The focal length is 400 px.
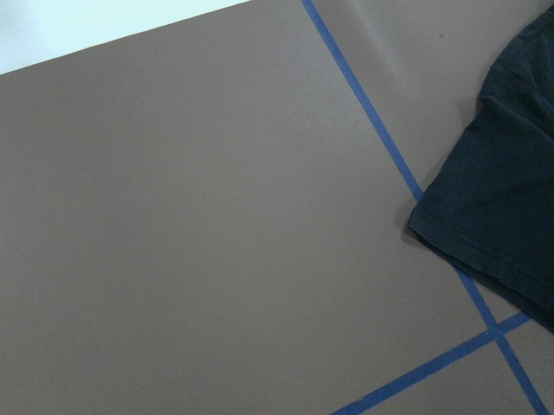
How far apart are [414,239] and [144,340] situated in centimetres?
24.7

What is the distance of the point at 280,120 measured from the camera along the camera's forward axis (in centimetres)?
39.3

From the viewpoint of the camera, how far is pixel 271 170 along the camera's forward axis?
37.5 centimetres

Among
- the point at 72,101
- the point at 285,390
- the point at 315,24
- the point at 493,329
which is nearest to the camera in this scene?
the point at 285,390

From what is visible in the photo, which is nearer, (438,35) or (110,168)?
(110,168)

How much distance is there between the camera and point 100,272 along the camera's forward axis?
0.34m

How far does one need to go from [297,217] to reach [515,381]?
0.23 metres

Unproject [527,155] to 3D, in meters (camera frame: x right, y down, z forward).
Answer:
(0.247, -0.054, 0.397)

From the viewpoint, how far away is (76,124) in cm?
37.4

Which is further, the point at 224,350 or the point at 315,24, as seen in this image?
the point at 315,24

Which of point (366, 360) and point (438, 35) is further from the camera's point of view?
point (438, 35)

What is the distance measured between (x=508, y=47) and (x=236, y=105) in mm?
301

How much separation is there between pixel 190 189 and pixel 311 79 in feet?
0.55

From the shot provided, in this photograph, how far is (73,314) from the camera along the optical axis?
324mm

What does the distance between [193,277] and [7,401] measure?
164 millimetres

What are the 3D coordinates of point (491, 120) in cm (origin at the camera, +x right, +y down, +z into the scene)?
(21.5, -9.0, 40.5)

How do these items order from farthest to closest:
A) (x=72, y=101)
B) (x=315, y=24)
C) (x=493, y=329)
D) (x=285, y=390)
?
(x=315, y=24) → (x=72, y=101) → (x=493, y=329) → (x=285, y=390)

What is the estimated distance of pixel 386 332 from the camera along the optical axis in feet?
1.11

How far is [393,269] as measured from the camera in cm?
35.6

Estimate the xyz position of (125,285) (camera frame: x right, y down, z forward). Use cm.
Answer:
(-12.6, 6.3, 33.4)

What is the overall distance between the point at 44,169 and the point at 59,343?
0.15m

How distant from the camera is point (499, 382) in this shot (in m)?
0.33

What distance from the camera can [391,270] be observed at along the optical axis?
1.165 ft
